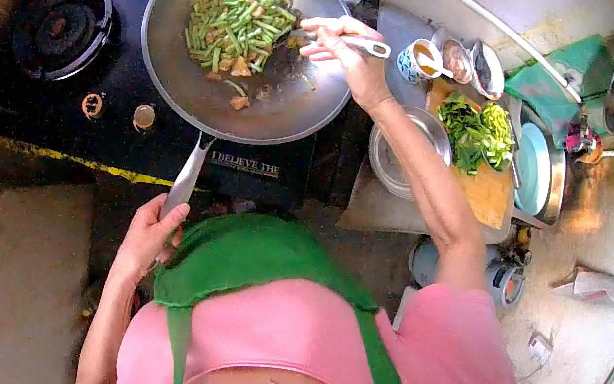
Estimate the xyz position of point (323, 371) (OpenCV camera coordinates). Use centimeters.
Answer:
(1.7, 12.6, 18.7)

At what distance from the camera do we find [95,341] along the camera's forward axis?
0.273 meters

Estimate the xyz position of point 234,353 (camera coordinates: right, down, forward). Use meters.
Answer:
(-0.048, 0.120, 0.196)

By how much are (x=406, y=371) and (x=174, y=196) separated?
333 mm

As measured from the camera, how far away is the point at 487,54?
65.5 centimetres

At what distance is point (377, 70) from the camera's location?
0.328 m

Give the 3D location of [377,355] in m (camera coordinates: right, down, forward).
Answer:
(0.057, 0.122, 0.200)

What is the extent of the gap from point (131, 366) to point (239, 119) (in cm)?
39.0

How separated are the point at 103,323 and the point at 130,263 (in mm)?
90

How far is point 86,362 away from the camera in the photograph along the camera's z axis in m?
0.260

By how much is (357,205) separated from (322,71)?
0.260 meters

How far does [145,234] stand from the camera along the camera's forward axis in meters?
0.326

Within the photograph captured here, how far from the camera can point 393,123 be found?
341 mm

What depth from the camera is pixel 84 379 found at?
0.249 metres

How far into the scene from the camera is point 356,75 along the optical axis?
0.319 m

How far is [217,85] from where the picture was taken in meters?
0.475

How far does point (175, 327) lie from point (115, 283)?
0.518 ft
